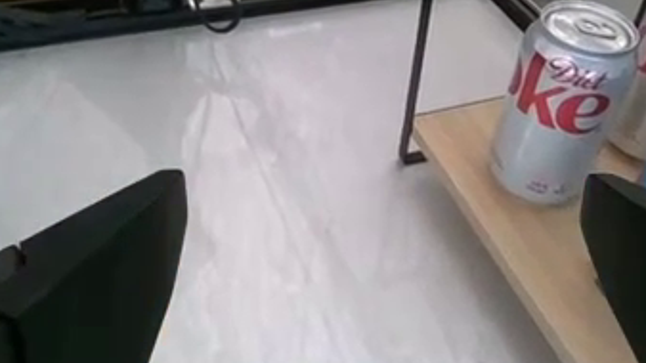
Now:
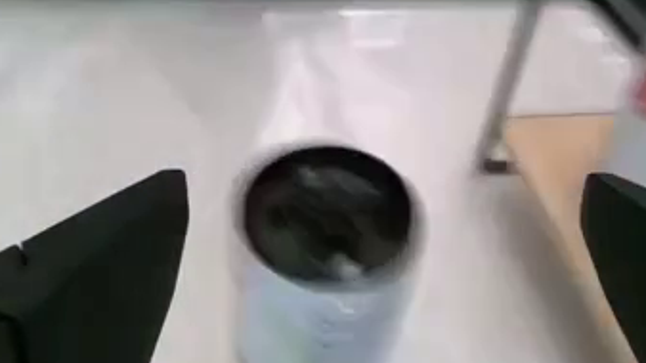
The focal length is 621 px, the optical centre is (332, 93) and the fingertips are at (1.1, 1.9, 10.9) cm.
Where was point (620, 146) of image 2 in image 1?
[507, 127]
